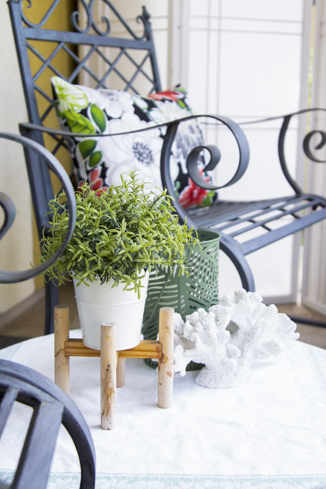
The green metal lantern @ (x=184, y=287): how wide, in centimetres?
~12.5 centimetres.
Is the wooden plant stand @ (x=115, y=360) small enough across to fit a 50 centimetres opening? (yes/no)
Yes.
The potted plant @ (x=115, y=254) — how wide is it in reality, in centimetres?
~23.6 centimetres.
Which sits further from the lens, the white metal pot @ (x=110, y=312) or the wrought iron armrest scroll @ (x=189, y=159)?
The wrought iron armrest scroll.
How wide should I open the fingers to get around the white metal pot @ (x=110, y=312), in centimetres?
~11.2 centimetres.
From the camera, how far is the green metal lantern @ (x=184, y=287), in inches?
~51.8 inches.
